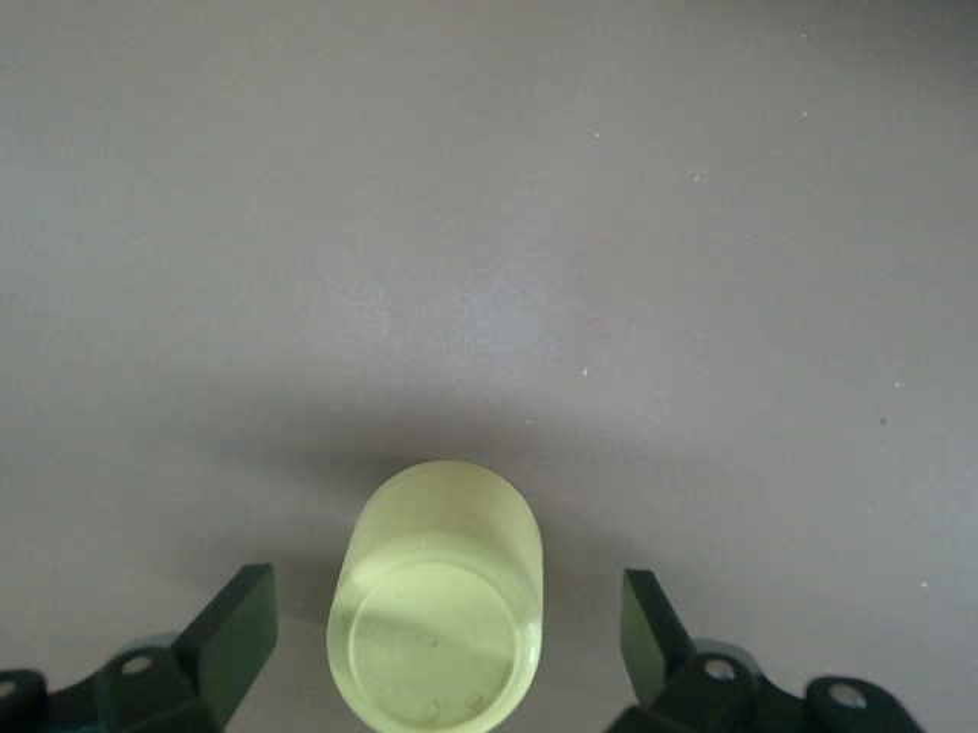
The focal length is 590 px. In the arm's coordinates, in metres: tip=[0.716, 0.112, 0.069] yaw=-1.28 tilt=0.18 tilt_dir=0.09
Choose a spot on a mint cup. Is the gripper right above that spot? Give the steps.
Mint cup: pixel (436, 614)
Going straight down, the gripper lands at: (453, 583)
Gap right in the picture ≈ -0.004 m
Gap up in the picture ≈ -0.004 m
Picture right, in the arm's axes = (cos(yaw), sin(yaw)) = (cos(-1.28), sin(-1.28)) = (0.287, -0.958)
Picture up, in the arm's axes = (-sin(yaw), cos(yaw)) = (0.958, 0.287)
Move = gap right × picture right + gap up × picture up = -0.004 × (0.287, -0.958) + (-0.004) × (0.958, 0.287) = (-0.005, 0.003) m
Goal = tip + move = (0.716, 0.112) + (-0.005, 0.003) = (0.711, 0.115) m
Distance to move = √((-0.005)² + 0.003²) = 0.006 m
Lined up (within 0.02 m)? 0.006 < 0.02, so yes
